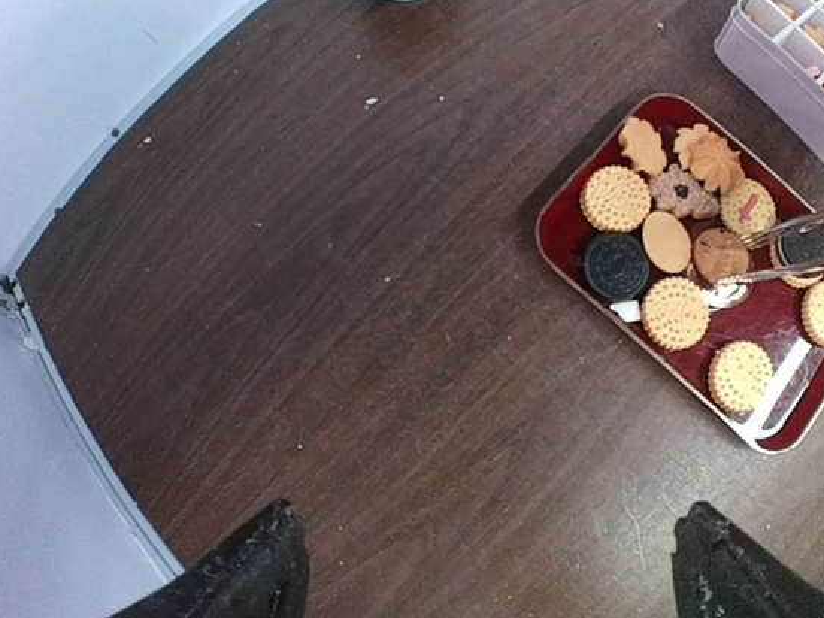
### Reading the camera's view from left to right, is the gripper reached after the brown cookie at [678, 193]?
no

### With 12 o'clock as straight ahead, which is closer to the direction of the dark red tray at [765, 320] for a viewer at the camera looking where it looks: 9 o'clock or 3 o'clock?
3 o'clock

